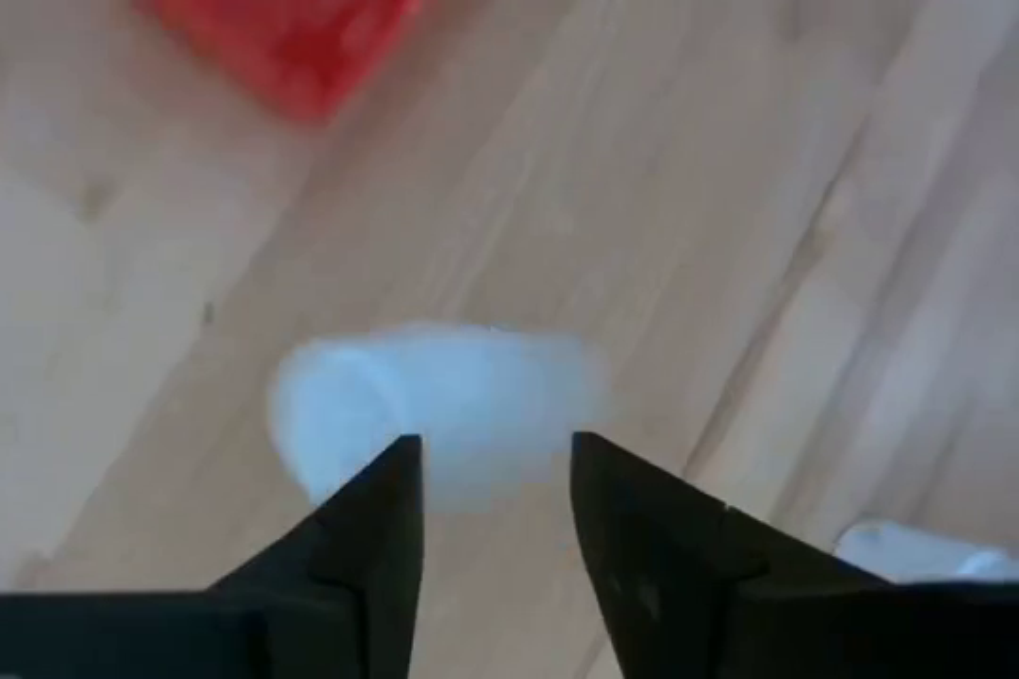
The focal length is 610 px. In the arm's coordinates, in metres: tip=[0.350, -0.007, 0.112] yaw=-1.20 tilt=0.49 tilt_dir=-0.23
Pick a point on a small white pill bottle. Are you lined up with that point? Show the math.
Small white pill bottle: pixel (440, 410)
Where the gripper would land: (370, 413)
Offset right in the picture ~ 0.027 m
Offset up in the picture ~ 0.001 m
Picture right, in the arm's axes = (cos(yaw), sin(yaw)) = (cos(-1.20), sin(-1.20)) = (0.362, -0.932)
Picture up, in the arm's axes = (-sin(yaw), cos(yaw)) = (0.932, 0.362)
Move = offset right * picture right + offset up * picture up = 0.027 * (0.362, -0.932) + 0.001 * (0.932, 0.362) = (0.011, -0.025) m
New position = tip + move = (0.350, -0.007) + (0.011, -0.025) = (0.361, -0.032) m
Length of the move = sqrt(0.011**2 + (-0.025)**2) = 0.027 m
Lined up (within 0.02 m)? 0.027 >= 0.02, so no
